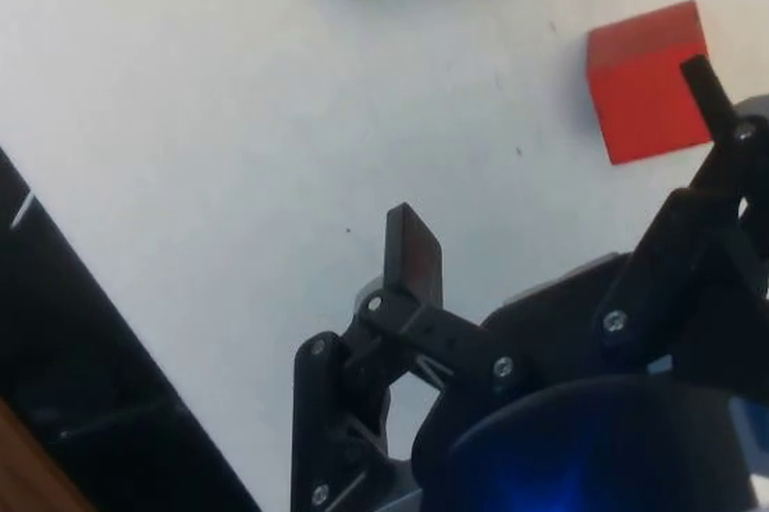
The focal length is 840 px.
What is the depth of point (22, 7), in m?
0.44
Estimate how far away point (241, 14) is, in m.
0.42
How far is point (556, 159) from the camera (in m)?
0.44
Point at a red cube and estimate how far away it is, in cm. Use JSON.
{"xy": [647, 112], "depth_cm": 36.5}
